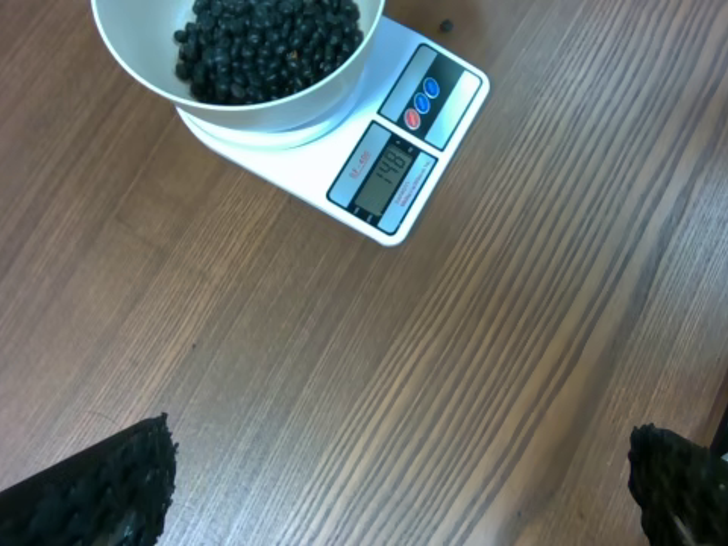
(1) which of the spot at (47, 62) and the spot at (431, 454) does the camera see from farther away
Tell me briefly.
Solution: The spot at (47, 62).
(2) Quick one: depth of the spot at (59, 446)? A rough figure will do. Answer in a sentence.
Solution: That's 35 cm.
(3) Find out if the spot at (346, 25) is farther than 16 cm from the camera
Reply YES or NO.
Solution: YES
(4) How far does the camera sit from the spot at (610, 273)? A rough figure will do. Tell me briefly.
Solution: Around 35 cm.
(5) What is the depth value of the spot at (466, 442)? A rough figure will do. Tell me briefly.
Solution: Approximately 33 cm.
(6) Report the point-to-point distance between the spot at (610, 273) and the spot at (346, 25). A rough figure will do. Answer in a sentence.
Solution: I'd say 26 cm.
